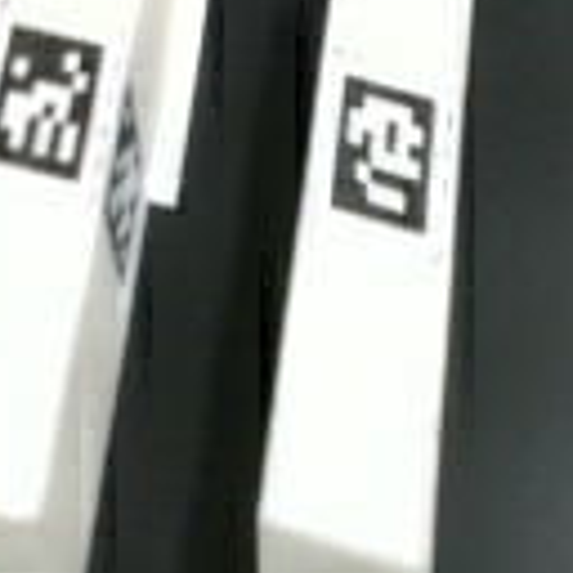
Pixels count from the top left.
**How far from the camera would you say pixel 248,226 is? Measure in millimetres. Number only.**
176

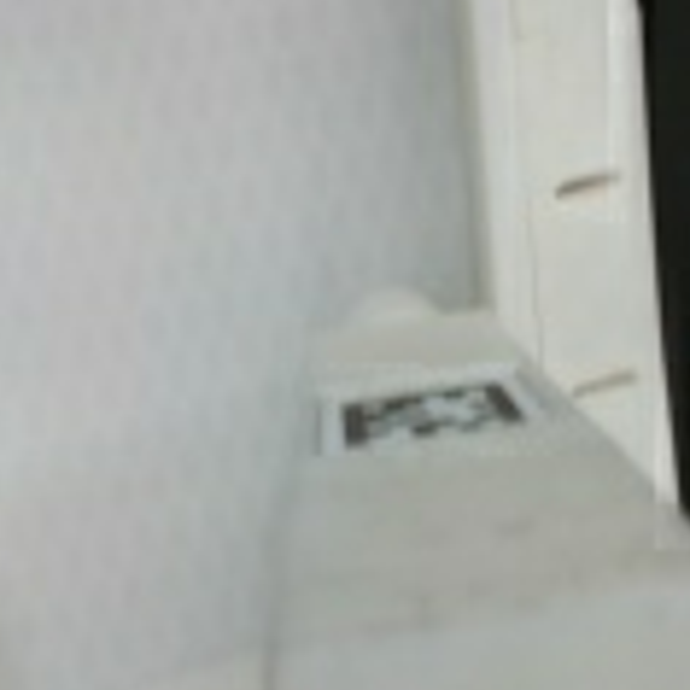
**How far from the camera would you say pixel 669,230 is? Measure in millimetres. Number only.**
178

